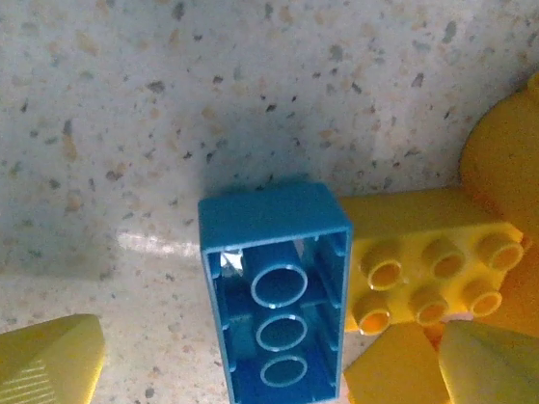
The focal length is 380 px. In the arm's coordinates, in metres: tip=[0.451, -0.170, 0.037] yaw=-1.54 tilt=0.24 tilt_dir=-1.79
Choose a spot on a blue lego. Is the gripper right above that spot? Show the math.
Blue lego: at (276, 308)
Going straight down, the gripper lands at: (270, 337)
Gap right in the picture ≈ 0.002 m
Gap up in the picture ≈ 0.008 m
Picture right, in the arm's axes = (cos(yaw), sin(yaw)) = (cos(-1.54), sin(-1.54)) = (0.031, -1.000)
Picture up, in the arm's axes = (-sin(yaw), cos(yaw)) = (1.000, 0.031)
Move = gap right × picture right + gap up × picture up = 0.002 × (0.031, -1.000) + 0.008 × (1.000, 0.031) = (0.008, -0.002) m
Target = tip + move = (0.451, -0.170) + (0.008, -0.002) = (0.459, -0.172) m
Length of the move = √(0.008² + (-0.002)²) = 0.008 m
Lined up (within 0.02 m)? 0.008 < 0.02, so yes
